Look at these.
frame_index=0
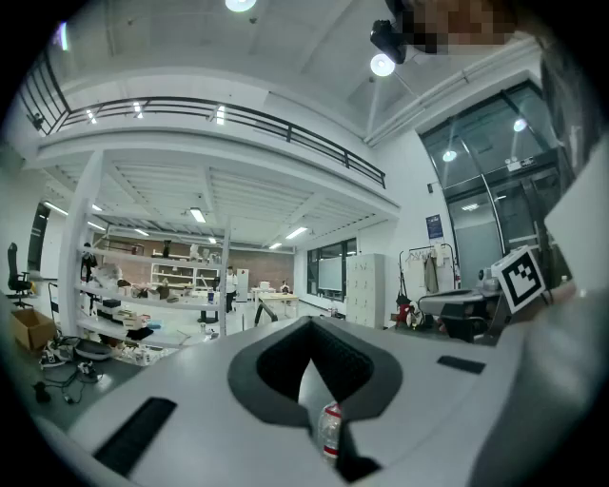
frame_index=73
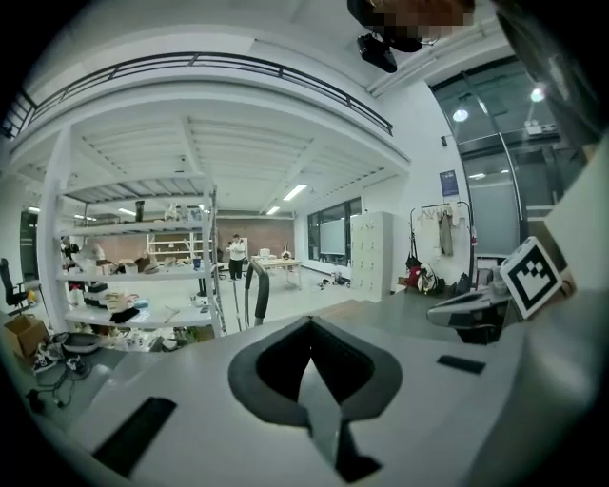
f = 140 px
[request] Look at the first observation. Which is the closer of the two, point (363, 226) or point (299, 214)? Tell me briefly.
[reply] Looking at point (363, 226) and point (299, 214), what sits nearer the lens is point (299, 214).
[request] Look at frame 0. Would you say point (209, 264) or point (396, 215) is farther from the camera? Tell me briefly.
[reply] Of point (209, 264) and point (396, 215), the more distant from the viewpoint is point (396, 215).
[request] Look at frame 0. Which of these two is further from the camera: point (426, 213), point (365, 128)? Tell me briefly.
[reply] Between point (426, 213) and point (365, 128), the more distant from the lens is point (365, 128).
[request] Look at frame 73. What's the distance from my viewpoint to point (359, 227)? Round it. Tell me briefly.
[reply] The range from the camera to point (359, 227) is 323 cm.
